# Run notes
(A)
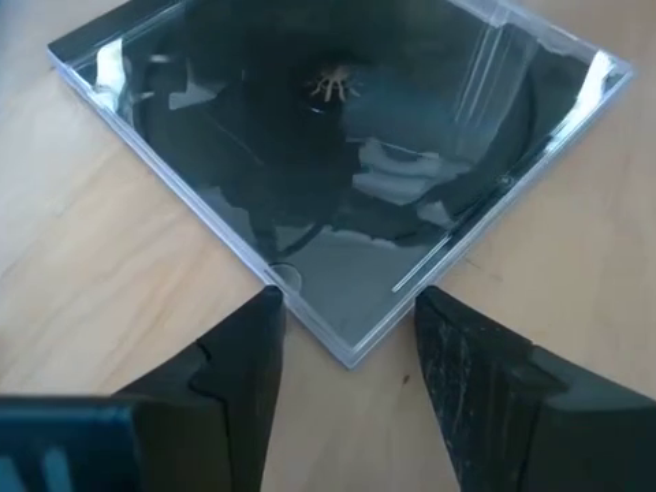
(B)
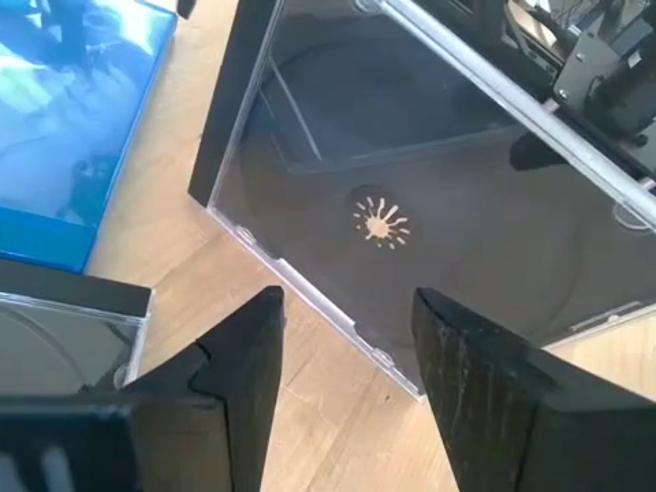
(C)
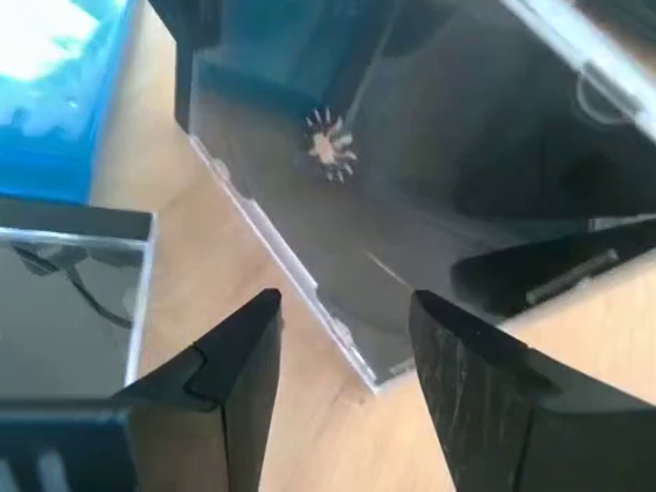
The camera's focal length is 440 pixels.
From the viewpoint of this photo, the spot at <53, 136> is 155 millimeters away.
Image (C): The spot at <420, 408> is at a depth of 160 millimeters.
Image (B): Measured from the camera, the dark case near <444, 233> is 140 millimeters away.
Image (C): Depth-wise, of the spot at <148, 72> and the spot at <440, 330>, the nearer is the spot at <440, 330>.
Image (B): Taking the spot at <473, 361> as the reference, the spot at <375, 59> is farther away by 43 millimeters.
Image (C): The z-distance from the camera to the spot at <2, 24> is 173 millimeters.
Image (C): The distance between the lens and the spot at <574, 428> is 51 millimeters.
